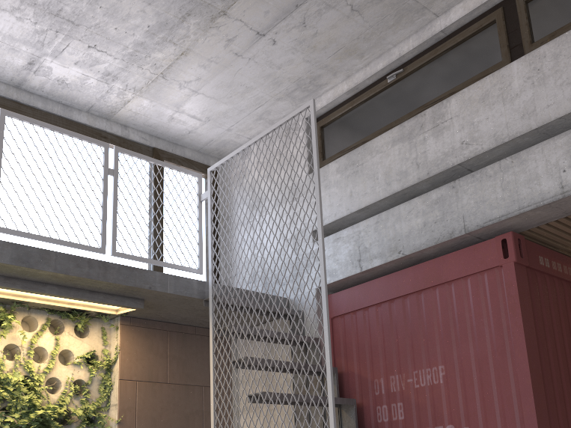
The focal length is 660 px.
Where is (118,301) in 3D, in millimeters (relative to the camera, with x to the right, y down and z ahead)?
(-1344, 708, 5254)

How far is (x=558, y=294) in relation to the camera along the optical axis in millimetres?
4932

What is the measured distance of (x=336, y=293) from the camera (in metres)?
5.81

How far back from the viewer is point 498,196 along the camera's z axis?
4676 mm

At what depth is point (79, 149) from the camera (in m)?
6.40

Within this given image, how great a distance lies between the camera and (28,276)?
4.75 meters

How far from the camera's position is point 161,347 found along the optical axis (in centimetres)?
598

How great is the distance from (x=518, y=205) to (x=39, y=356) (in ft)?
13.4

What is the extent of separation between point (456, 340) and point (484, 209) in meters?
0.98

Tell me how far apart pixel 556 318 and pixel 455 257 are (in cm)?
87

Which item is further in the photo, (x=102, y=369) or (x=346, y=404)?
(x=102, y=369)

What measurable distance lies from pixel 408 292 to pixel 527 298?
0.98 meters

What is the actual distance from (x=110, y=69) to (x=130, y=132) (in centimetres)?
95

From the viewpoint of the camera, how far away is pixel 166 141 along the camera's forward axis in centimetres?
712

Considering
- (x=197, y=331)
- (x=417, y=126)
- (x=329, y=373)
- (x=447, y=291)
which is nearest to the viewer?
(x=329, y=373)

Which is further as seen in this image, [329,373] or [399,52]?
[399,52]

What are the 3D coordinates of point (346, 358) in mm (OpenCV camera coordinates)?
(525, 1250, 5567)

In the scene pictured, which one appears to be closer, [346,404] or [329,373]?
[329,373]

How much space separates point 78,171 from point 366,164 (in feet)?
8.85

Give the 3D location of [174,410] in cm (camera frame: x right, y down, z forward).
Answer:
(-102, 179, 584)

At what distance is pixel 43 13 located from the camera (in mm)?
5334

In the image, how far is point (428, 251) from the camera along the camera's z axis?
513 cm

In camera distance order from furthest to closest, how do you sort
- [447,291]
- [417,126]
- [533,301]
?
[417,126] > [447,291] > [533,301]
